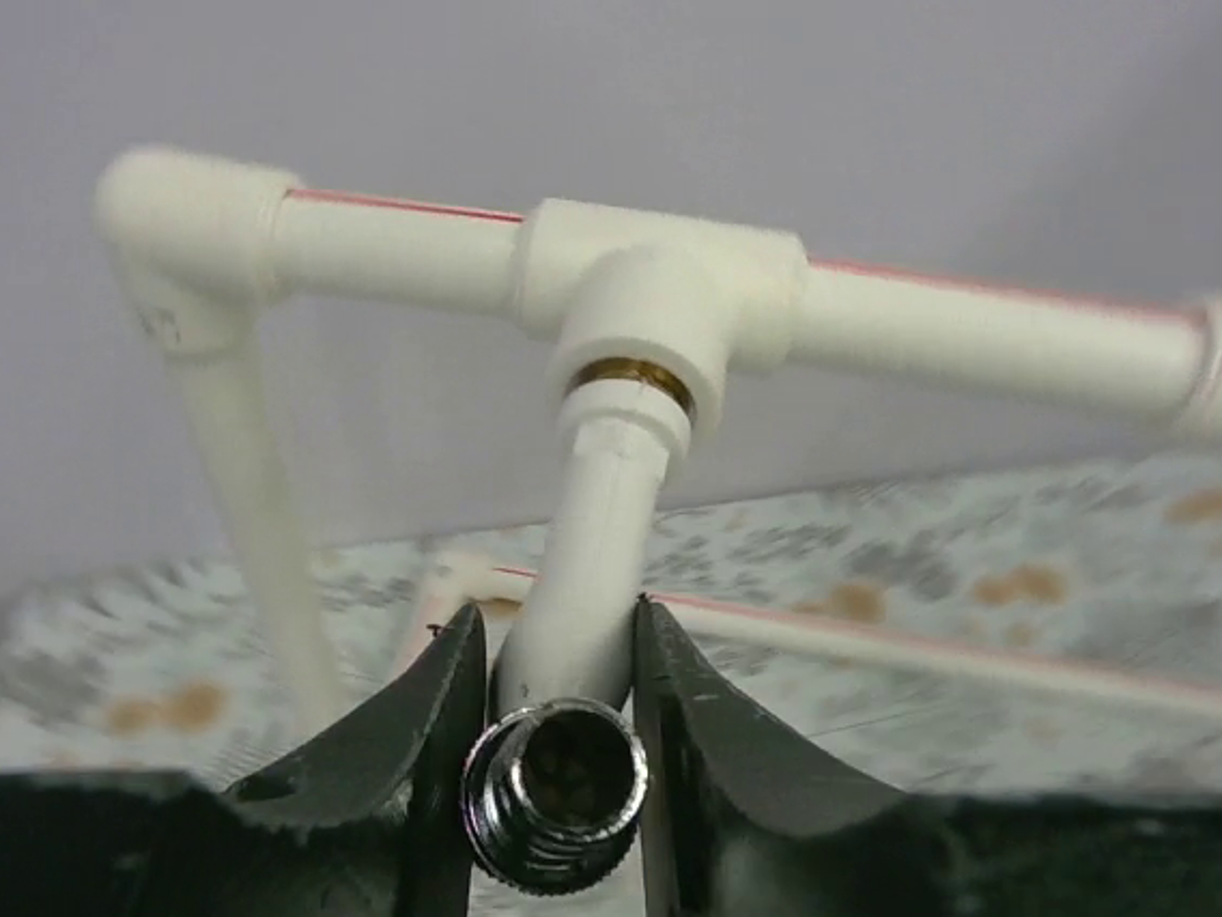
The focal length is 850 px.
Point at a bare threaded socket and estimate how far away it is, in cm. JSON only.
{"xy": [553, 786], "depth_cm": 10.3}
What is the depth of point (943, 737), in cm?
54.6
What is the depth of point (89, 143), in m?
0.403
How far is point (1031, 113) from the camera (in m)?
0.497
